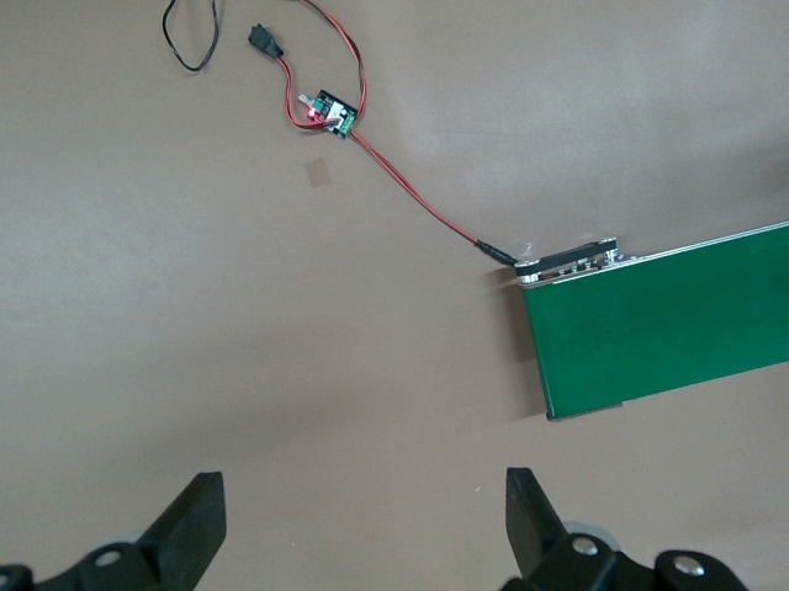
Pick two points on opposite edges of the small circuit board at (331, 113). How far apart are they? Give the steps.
Real size: about 6.4 cm
Opposite edges: (301, 96), (351, 125)
Size in pixels = sqrt((351 - 301)^2 + (125 - 96)^2) = 58 px
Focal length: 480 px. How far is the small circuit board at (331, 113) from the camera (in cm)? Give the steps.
Distance = focal length * real size / size in pixels = 480 * 6.4 / 58 = 53.0 cm
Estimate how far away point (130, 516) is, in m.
0.605
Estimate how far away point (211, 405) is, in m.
0.585
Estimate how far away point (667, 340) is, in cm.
51.1
